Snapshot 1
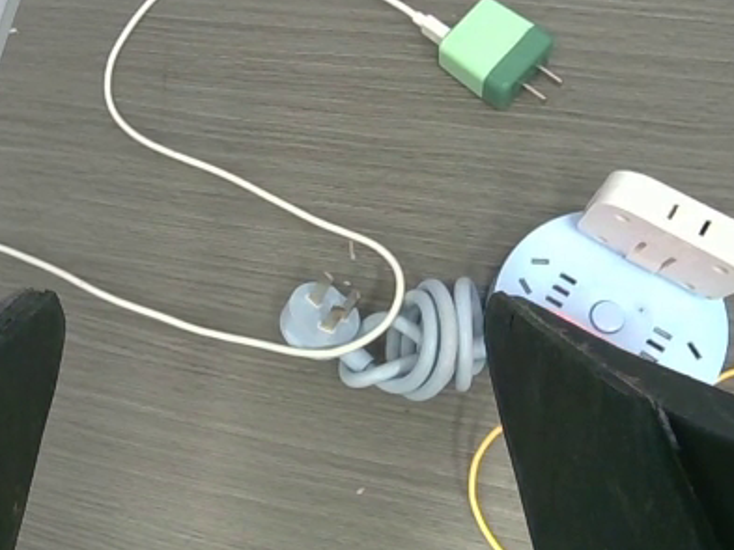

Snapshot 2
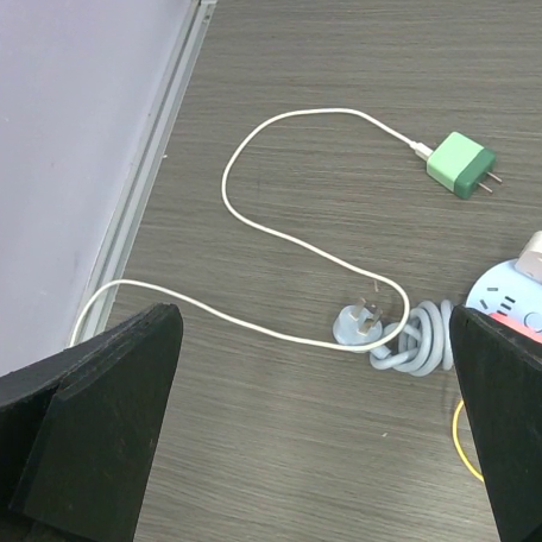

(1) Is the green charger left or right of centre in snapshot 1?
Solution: right
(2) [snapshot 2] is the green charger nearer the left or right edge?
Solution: right
